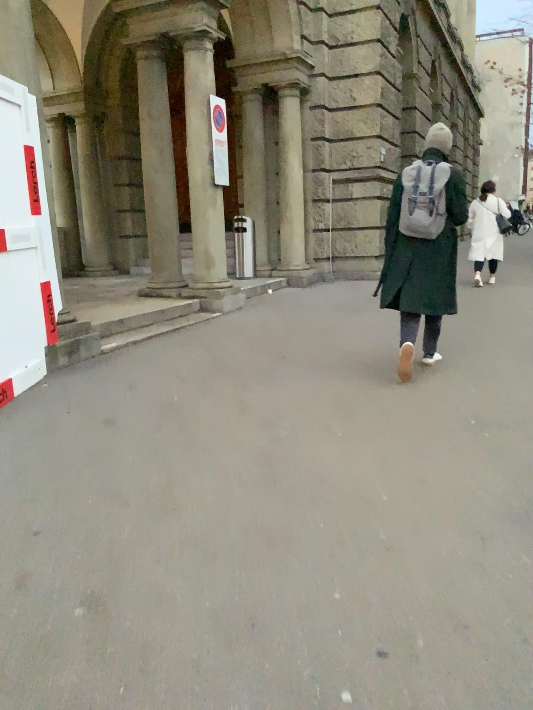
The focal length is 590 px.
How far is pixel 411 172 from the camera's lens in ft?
13.5

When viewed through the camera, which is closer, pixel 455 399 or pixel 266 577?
pixel 266 577

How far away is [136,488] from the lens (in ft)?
8.72

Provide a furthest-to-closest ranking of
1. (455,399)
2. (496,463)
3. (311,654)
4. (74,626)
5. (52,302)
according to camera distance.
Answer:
(52,302)
(455,399)
(496,463)
(74,626)
(311,654)

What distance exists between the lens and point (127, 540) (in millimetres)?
2221

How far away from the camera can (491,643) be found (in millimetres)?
1671

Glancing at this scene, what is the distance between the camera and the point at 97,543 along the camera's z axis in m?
2.20

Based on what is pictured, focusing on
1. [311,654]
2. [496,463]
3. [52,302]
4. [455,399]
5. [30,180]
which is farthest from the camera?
[52,302]

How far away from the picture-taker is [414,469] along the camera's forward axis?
2.82 m

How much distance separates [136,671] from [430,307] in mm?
3304

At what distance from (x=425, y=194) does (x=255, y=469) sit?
7.78ft

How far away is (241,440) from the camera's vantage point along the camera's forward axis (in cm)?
319

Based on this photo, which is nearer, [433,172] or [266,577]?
[266,577]

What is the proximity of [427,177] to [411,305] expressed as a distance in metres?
0.89

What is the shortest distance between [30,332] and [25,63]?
2.23 m

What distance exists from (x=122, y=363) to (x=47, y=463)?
194 cm

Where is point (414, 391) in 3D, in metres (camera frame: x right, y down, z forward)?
(1.01, 0.30, 4.03)

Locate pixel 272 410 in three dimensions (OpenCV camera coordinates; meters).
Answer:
(0.04, 0.39, 3.67)

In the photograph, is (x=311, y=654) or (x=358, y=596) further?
(x=358, y=596)

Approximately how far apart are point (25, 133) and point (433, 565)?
3875mm

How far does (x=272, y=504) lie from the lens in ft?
8.16

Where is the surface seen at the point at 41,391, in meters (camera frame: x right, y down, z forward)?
(-1.57, 0.31, 4.14)

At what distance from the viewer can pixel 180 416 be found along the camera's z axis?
3592 millimetres
